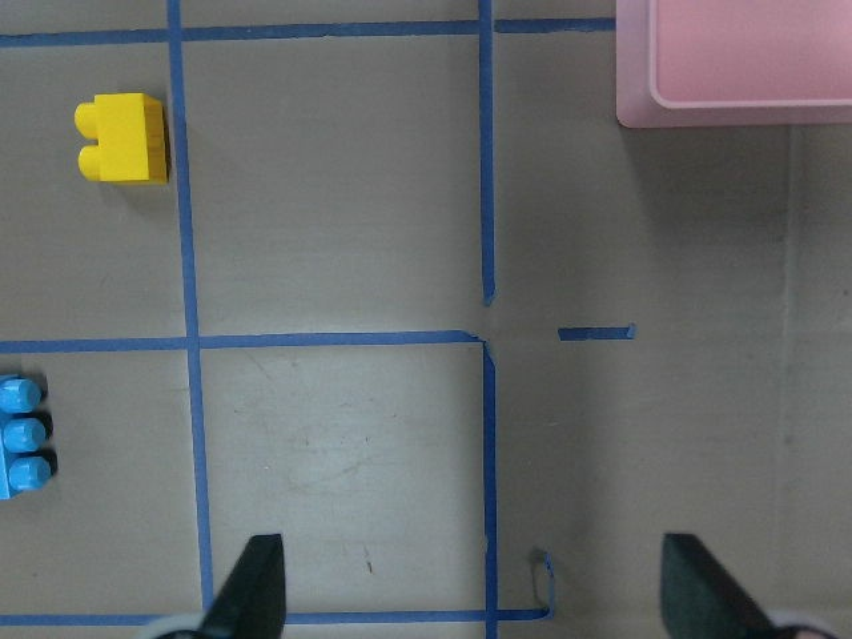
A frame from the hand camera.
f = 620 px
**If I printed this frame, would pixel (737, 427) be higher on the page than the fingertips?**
Yes.

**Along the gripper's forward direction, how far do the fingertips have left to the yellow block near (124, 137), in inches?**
Something like 12.4 inches.

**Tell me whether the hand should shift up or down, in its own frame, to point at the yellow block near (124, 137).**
Go up.

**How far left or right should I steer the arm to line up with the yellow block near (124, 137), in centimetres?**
24.1 centimetres left.

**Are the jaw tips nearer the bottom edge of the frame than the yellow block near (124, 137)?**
Yes.

